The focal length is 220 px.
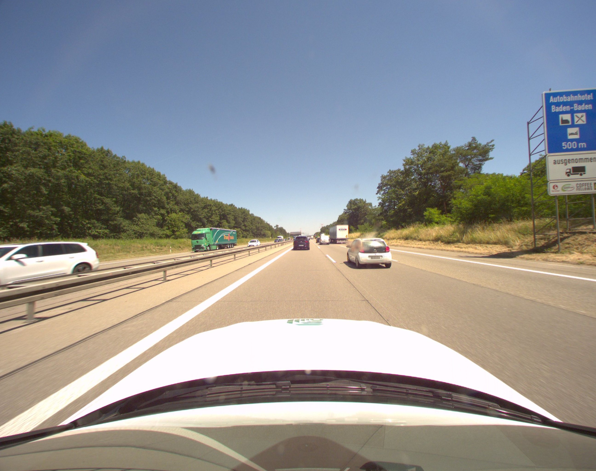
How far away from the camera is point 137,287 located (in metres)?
7.40

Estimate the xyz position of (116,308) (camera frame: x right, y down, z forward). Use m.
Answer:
(-4.12, 1.64, 4.94)

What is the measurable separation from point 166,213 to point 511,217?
215 ft

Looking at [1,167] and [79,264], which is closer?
[79,264]

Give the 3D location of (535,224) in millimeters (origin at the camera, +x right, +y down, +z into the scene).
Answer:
(14751, -612, 14125)

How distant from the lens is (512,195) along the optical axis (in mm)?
20934

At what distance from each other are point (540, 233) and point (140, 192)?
65.2 meters

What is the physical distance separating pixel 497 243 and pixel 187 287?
21.9 meters

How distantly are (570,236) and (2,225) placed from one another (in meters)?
63.1

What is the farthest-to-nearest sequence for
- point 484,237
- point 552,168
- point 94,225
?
point 94,225 > point 484,237 > point 552,168

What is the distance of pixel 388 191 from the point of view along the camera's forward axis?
62.2 metres

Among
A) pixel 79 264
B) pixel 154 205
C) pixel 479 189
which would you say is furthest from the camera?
pixel 154 205

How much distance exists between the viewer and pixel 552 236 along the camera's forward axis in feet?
47.2

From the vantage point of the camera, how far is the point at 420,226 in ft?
115

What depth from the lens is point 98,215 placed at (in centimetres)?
4650

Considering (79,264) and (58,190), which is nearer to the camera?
(79,264)

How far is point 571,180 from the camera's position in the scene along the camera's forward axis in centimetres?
1275

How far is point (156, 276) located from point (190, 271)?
1492 millimetres

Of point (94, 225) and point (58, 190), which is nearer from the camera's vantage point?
point (58, 190)

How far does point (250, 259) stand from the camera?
16.3m

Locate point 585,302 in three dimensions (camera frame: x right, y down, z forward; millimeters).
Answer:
(6098, 1455, 4806)

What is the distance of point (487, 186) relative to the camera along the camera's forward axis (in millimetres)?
21418

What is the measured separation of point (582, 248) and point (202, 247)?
41.8 metres
